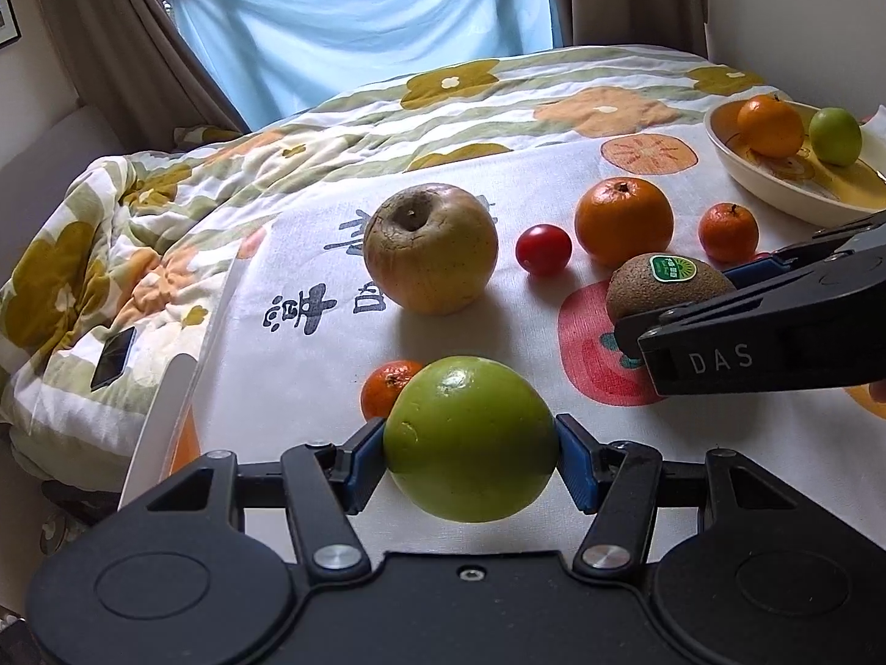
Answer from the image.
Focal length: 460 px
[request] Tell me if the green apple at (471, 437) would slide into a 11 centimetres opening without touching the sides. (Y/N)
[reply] Y.
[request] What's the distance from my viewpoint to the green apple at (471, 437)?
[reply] 12.1 centimetres.
